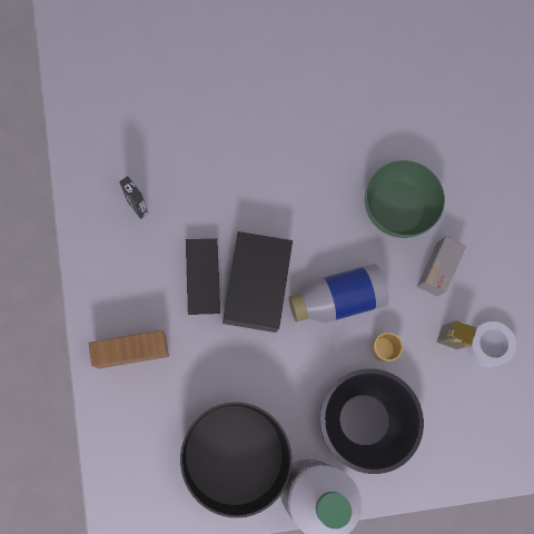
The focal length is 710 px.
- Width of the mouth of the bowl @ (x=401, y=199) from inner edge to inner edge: 3 inches
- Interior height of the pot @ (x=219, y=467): 3 inches
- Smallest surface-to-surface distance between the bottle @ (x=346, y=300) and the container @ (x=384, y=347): 1 inch
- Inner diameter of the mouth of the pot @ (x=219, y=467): 4 inches
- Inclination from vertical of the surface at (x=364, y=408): 90°
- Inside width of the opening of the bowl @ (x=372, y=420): 4 inches
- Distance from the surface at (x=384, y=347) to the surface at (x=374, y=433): 4 inches
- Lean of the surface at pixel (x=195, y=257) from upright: 90°
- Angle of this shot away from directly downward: 12°
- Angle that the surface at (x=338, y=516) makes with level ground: 0°
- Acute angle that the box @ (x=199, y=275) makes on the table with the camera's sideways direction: 87°
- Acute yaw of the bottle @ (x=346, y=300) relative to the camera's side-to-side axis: 17°
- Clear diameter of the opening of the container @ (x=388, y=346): 1 inch
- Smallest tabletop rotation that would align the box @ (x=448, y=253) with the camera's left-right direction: 64°
